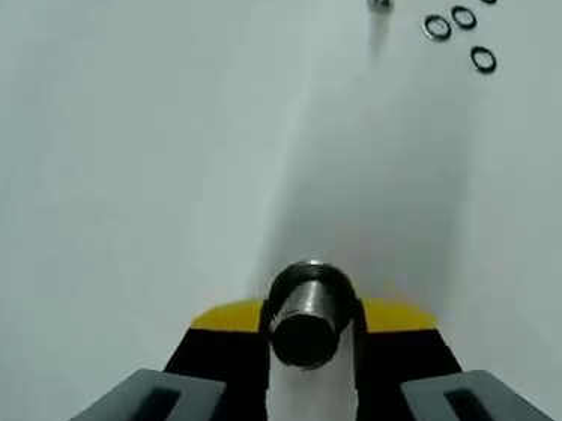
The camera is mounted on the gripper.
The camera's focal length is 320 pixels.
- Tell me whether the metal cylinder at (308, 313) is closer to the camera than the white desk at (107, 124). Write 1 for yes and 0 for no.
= 1
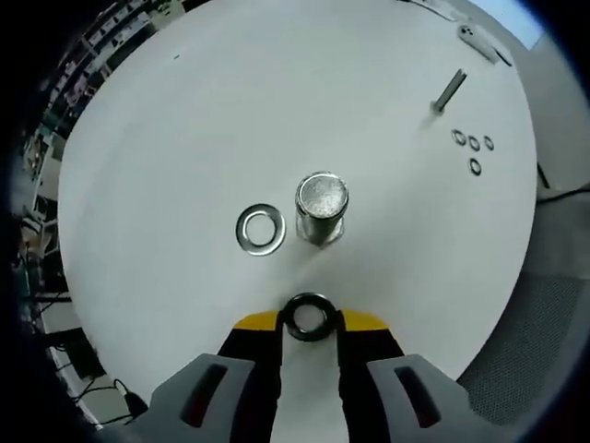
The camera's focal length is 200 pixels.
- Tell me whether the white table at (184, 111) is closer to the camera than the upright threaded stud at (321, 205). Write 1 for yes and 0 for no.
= 0
